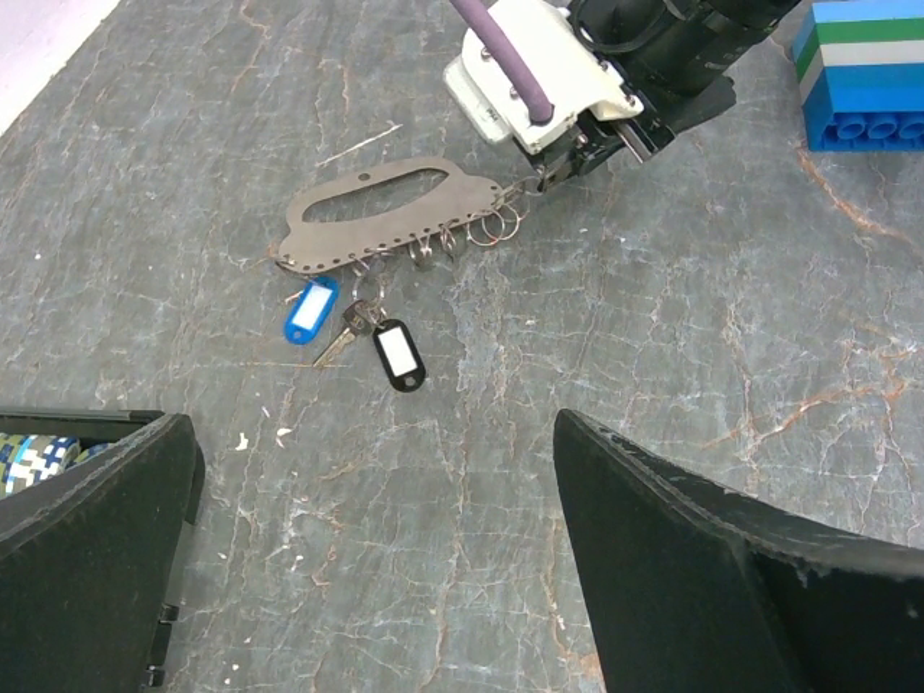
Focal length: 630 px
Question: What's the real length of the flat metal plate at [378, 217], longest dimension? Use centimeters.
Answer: 13.9 cm or so.

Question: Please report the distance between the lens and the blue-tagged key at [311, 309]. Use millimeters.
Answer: Close to 393 mm.

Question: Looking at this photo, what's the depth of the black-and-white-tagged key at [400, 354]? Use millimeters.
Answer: Looks like 370 mm.

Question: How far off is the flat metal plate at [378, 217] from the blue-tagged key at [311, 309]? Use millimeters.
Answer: 80 mm or so.

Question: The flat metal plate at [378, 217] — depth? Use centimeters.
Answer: Maybe 41.7 cm.

